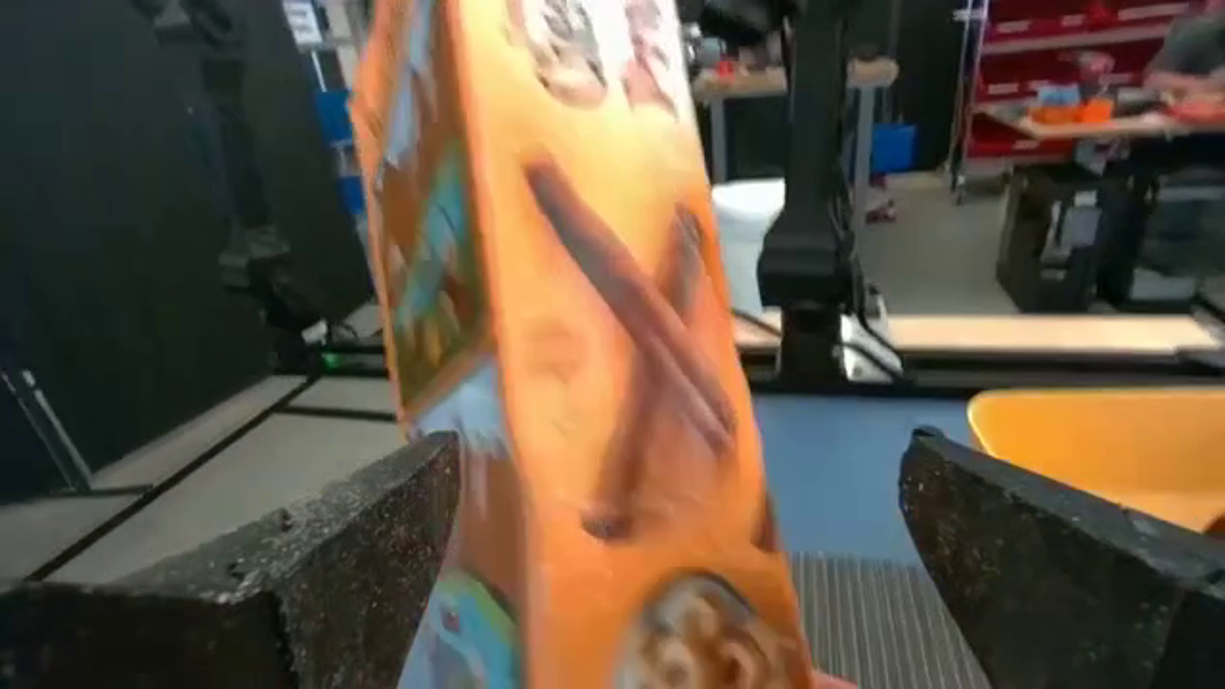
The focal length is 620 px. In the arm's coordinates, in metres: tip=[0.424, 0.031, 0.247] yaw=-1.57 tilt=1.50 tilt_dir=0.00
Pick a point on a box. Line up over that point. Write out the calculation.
Box: at (615, 586)
Where the gripper would land: (692, 649)
Offset right in the image ≈ -0.014 m
Offset up in the image ≈ 0.004 m
Image right, in the arm's axes = (cos(yaw), sin(yaw)) = (cos(-1.57), sin(-1.57)) = (0.001, -1.000)
Image up, in the arm's axes = (-sin(yaw), cos(yaw)) = (1.000, 0.001)
Move = offset right · image right + offset up · image up = -0.014 · (0.001, -1.000) + 0.004 · (1.000, 0.001) = (0.004, 0.014) m
New position = tip + move = (0.424, 0.031) + (0.004, 0.014) = (0.428, 0.045) m
Length of the move = √(0.004² + 0.014²) = 0.015 m
Lined up before the move (within 0.02 m)? 0.015 < 0.02, so yes
